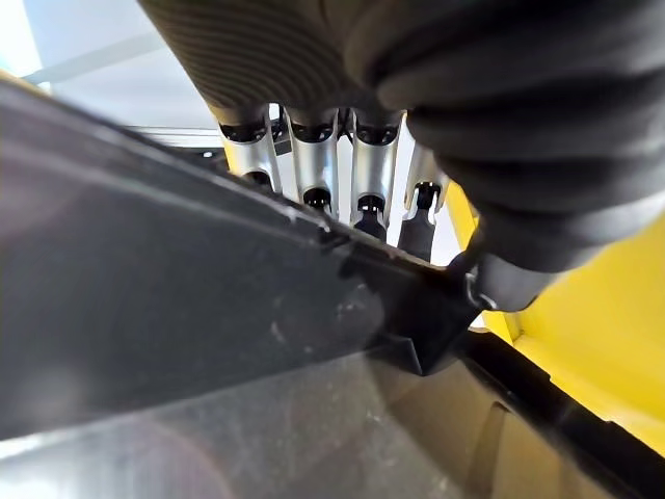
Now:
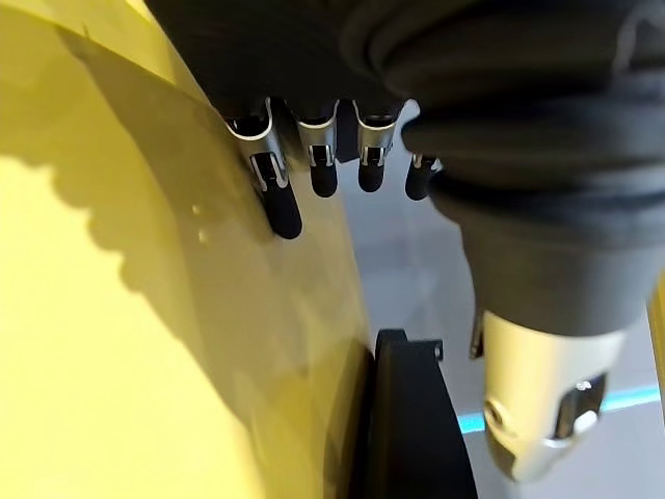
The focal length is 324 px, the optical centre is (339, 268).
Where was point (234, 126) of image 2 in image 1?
on the gripper
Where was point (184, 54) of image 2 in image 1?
on the gripper
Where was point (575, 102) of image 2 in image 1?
on the gripper
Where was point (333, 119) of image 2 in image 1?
on the gripper
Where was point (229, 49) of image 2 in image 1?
on the gripper
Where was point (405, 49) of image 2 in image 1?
on the gripper
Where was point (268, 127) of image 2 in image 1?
on the gripper
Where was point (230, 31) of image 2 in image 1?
on the gripper
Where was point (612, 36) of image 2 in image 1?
on the gripper
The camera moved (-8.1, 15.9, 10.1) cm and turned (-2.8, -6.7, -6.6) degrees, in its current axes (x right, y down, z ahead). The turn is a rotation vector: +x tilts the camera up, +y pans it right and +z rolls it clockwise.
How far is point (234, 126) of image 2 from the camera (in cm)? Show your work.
Same point in image 1: it moves with the camera, so can't triangulate
Estimated depth ≈ 10.4 cm
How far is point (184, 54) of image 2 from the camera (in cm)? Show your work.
Same point in image 1: it moves with the camera, so can't triangulate
Estimated depth ≈ 7.3 cm
